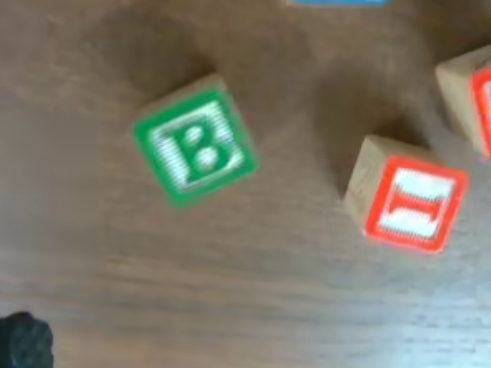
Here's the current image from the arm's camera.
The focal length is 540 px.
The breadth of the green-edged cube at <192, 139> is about 1.2 inches.
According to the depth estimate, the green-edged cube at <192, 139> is 6.5 inches from the camera.
